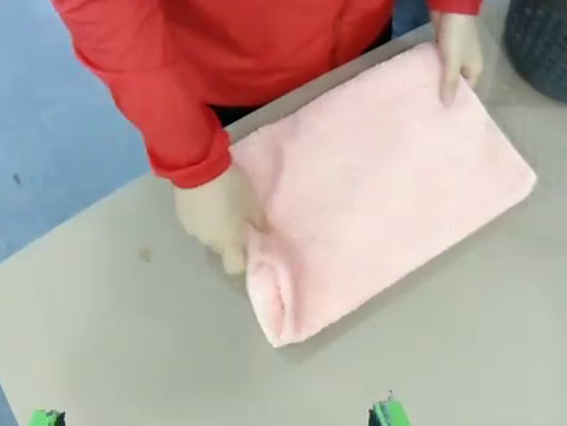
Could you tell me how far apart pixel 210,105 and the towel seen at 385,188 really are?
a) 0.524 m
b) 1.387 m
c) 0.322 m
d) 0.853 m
c
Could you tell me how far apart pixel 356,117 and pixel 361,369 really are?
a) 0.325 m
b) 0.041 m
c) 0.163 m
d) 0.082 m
a
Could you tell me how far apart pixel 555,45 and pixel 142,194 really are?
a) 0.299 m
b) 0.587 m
b
